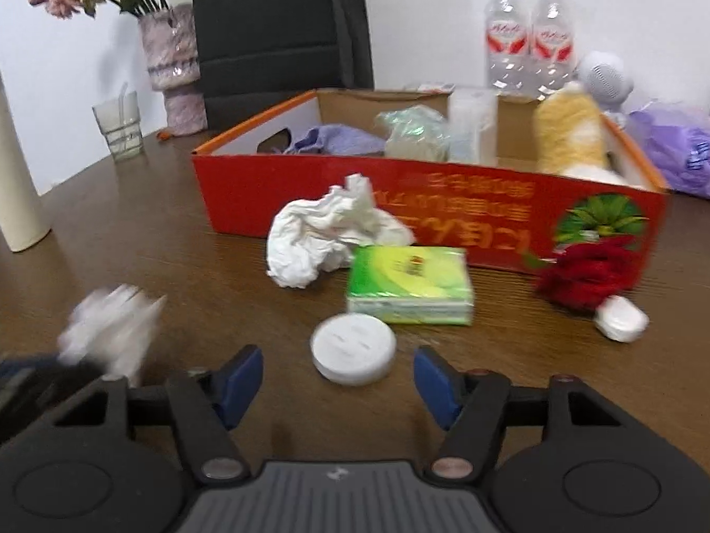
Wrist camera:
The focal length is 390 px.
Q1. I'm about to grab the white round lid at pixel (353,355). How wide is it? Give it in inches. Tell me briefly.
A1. 1.6 inches, roughly.

